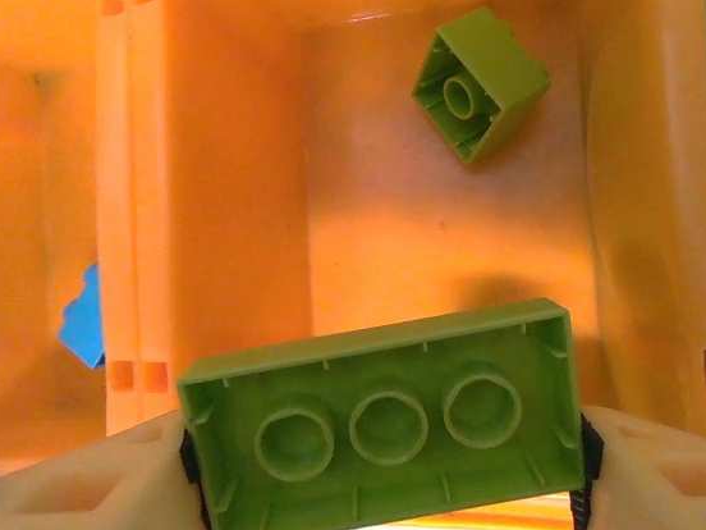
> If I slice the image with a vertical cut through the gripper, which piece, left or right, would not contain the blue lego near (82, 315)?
right
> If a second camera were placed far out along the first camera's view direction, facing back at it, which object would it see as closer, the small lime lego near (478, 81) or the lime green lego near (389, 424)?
the small lime lego
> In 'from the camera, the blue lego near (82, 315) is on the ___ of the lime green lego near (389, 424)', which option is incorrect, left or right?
right
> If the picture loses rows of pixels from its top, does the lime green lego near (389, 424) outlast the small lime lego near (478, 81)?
yes
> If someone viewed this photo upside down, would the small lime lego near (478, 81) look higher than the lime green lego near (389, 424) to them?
no
